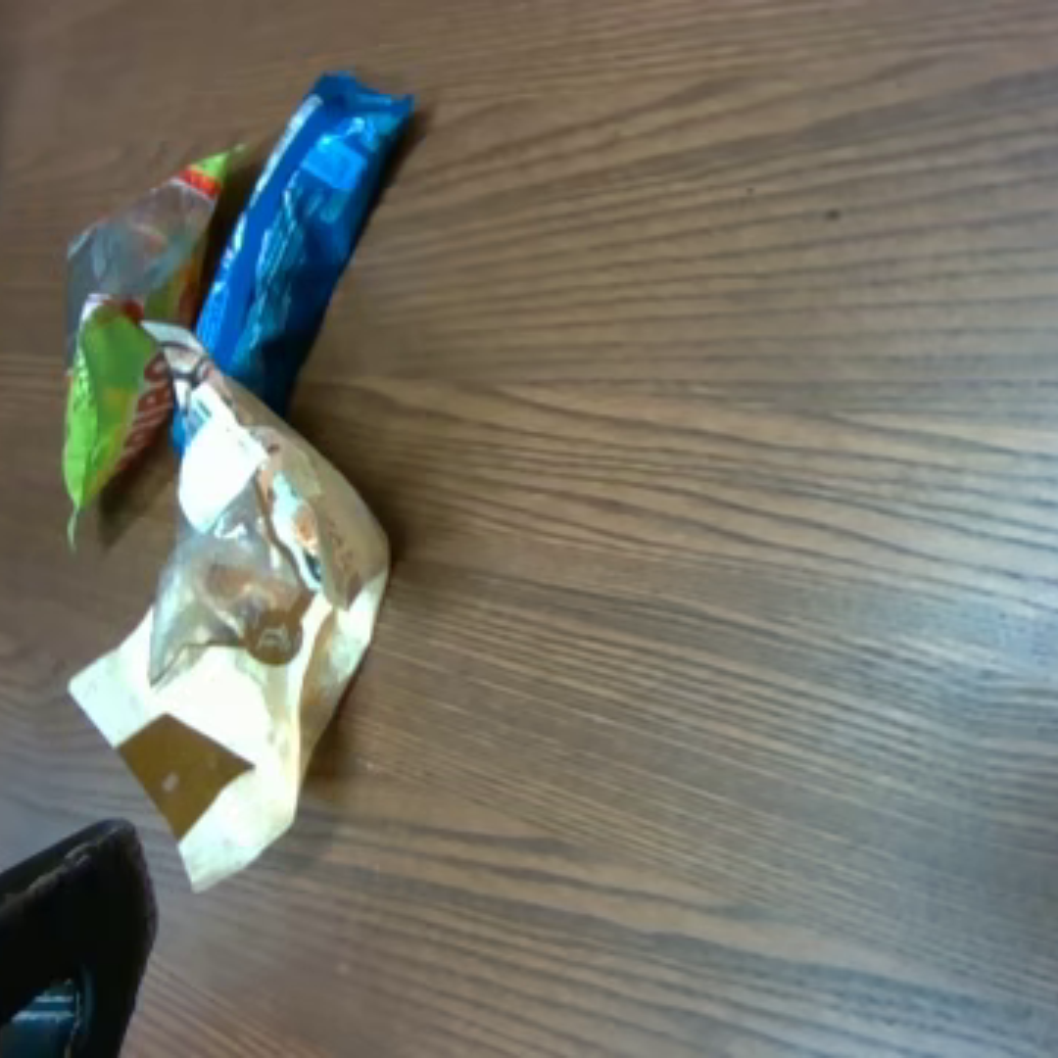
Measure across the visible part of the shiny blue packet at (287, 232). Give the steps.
Physical size ≈ 4.6 cm
Endpoints: (245, 215), (348, 258)
Size in the image = √((348 - 245)² + (258 - 215)²) = 112 px
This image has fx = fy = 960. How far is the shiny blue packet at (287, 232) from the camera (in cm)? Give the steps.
Depth = focal length · physical size / size in the image = 960 · 4.6 / 112 = 39.4 cm
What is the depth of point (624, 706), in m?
0.342
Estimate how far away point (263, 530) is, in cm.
36.7
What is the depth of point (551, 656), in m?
0.359
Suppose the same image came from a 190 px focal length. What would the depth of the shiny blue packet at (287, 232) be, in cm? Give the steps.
Depth = focal length · physical size / size in the image = 190 · 4.6 / 112 = 7.8 cm
